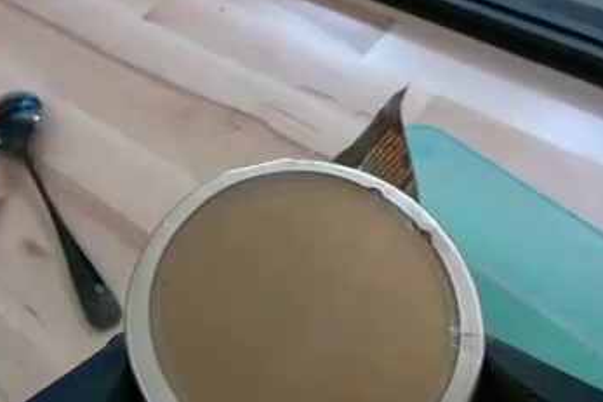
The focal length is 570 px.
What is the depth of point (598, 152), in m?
0.31
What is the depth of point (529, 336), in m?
0.27
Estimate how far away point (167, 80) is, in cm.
38.4
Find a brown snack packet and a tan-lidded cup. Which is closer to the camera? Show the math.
Brown snack packet: at (376, 154), depth ≈ 21.9 cm
Tan-lidded cup: at (306, 321), depth ≈ 9.1 cm
Depths: 9.1 < 21.9
Closer to the camera: tan-lidded cup
